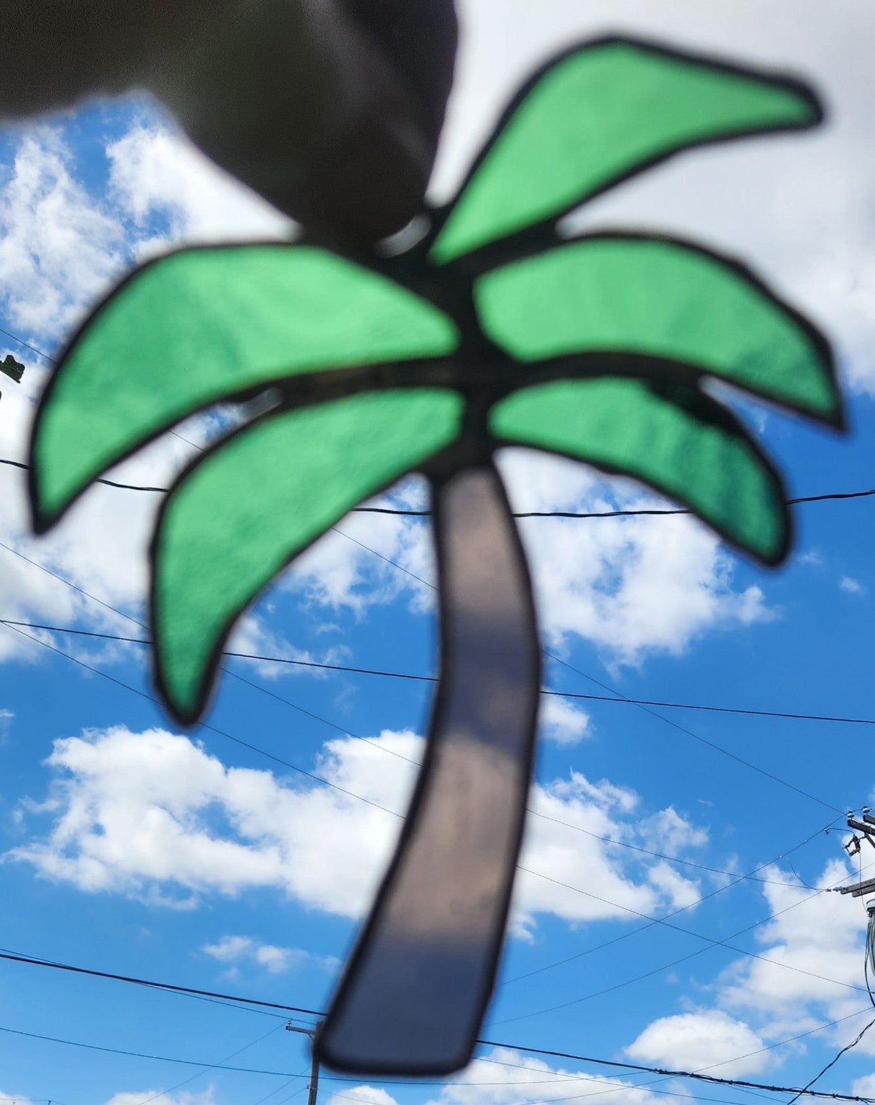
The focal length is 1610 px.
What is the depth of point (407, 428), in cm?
21.7
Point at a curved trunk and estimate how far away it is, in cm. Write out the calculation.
Pixel: (453, 811)
Edge pixels: (404, 1072), (493, 467)
Size in the image = √((493 − 404)² + (1072 − 467)²) = 612 px
Actual size ≈ 7.6 cm
Distance = focal length × actual size / size in the image = 1610 × 7.6 / 612 = 20.0 cm
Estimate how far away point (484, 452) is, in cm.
21.7
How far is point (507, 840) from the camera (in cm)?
20.0
